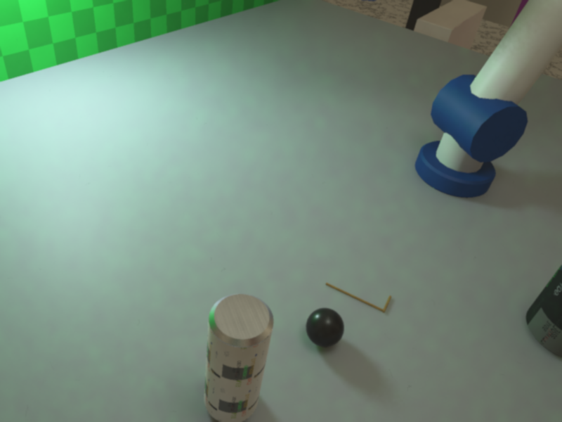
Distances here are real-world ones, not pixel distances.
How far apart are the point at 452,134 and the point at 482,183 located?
9.8 cm

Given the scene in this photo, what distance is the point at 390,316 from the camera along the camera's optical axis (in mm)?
574

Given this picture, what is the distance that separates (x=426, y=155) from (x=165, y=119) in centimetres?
47.2

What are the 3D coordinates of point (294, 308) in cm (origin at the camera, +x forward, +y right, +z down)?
(56.4, 1.6, 11.7)

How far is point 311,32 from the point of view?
4.349 feet

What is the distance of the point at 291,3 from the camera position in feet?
4.959

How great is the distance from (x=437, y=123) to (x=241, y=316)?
1.858ft

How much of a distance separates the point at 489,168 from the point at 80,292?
67.3cm

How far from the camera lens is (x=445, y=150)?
0.789 metres

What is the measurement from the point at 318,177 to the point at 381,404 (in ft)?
1.292

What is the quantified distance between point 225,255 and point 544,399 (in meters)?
0.404

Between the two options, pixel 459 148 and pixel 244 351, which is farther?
pixel 459 148

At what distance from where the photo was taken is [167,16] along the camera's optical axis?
45.41 inches

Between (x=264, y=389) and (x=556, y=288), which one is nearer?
(x=264, y=389)

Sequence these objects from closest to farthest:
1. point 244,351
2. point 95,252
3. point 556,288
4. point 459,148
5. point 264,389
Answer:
point 244,351, point 264,389, point 556,288, point 95,252, point 459,148

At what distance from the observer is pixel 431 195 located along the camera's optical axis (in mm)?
787

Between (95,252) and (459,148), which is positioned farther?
(459,148)

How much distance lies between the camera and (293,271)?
0.610 m

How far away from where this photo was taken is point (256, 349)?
372 mm

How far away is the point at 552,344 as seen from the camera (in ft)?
1.816

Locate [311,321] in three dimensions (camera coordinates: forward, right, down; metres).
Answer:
(0.510, 0.033, 0.120)

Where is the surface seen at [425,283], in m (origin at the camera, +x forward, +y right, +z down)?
(0.625, 0.193, 0.097)

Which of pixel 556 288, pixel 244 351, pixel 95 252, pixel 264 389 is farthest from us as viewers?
pixel 95 252
